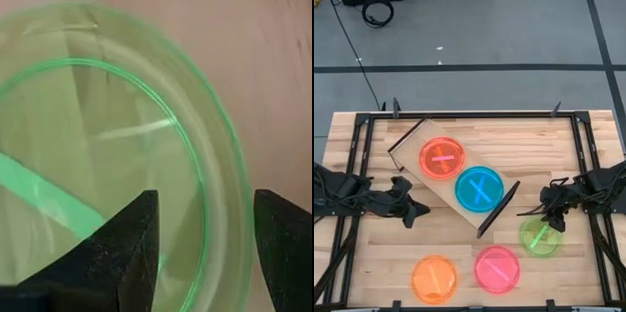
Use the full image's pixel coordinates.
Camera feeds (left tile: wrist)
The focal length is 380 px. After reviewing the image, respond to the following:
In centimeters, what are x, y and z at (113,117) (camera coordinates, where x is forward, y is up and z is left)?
(14.5, 1.5, 1.6)

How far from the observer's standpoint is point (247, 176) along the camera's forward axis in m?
0.124

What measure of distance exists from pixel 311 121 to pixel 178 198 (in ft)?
0.166

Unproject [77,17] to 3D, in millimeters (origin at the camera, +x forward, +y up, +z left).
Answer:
(154, 56, 32)

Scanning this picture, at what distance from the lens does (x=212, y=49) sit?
13.0 centimetres

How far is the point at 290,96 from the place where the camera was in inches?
4.68

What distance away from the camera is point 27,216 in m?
0.161

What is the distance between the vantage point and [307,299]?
0.242 feet

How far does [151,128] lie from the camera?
13.9 cm

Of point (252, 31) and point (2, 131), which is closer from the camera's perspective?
point (252, 31)

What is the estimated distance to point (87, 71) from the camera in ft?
0.495

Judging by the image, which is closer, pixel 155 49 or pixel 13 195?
pixel 155 49

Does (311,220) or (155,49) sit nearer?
(311,220)

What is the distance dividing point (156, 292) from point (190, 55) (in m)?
0.083

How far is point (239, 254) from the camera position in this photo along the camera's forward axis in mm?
125

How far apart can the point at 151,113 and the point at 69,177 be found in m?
0.043

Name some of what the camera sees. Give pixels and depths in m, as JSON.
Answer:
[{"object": "green plate", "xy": [71, 160], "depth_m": 0.153}]

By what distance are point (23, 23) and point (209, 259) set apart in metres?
0.124
